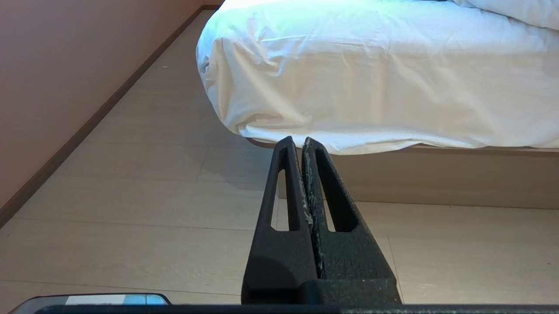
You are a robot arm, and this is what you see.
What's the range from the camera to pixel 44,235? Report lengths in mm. 871mm
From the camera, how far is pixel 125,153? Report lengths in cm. 114.4cm
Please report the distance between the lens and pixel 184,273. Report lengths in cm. 76.4cm
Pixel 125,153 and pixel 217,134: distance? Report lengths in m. 0.369m
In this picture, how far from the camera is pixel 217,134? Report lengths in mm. 1227mm
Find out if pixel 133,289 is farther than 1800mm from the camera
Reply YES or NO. NO
